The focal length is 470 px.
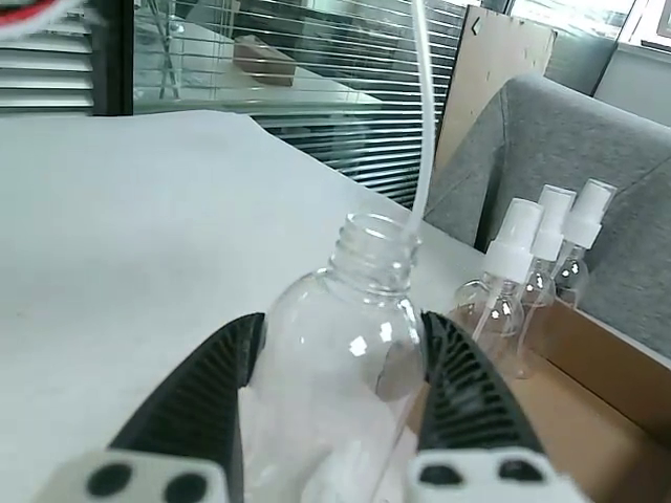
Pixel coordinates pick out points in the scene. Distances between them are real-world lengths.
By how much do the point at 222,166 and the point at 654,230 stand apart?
0.46m

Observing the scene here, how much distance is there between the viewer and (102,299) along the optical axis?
32.6 cm

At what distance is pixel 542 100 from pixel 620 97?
233.4cm

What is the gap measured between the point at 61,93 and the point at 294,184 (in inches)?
12.23

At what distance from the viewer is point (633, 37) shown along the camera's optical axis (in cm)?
232.2

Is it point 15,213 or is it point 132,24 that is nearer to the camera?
point 15,213

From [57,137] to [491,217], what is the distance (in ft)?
1.67

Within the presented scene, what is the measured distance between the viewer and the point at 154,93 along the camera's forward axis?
699mm

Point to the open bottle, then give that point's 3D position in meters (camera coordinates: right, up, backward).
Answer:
(336,347), at (-0.002, -0.023, -0.114)

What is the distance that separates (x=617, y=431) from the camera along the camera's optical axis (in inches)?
13.84

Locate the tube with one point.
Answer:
[428,106]

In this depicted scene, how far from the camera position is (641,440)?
345 millimetres

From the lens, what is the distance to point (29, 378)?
0.855 feet

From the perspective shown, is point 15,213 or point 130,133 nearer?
point 15,213

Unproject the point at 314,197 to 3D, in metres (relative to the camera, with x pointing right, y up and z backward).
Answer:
(-0.037, 0.064, -0.556)

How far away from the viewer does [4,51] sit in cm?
52.2

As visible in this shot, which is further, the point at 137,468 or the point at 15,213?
the point at 15,213

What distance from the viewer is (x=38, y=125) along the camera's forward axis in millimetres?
547

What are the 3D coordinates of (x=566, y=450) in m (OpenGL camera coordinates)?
(0.153, -0.137, -0.327)
